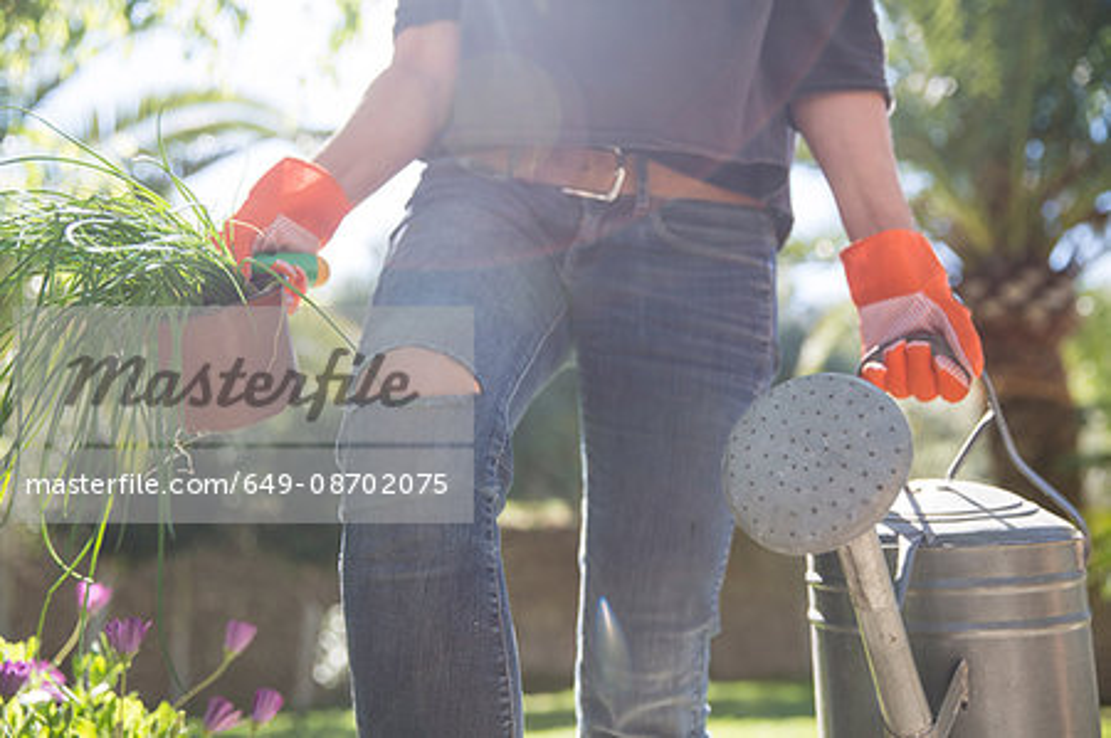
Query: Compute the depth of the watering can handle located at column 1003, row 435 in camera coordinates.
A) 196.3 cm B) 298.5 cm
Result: A
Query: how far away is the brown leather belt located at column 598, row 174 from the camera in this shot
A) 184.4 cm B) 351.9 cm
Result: A
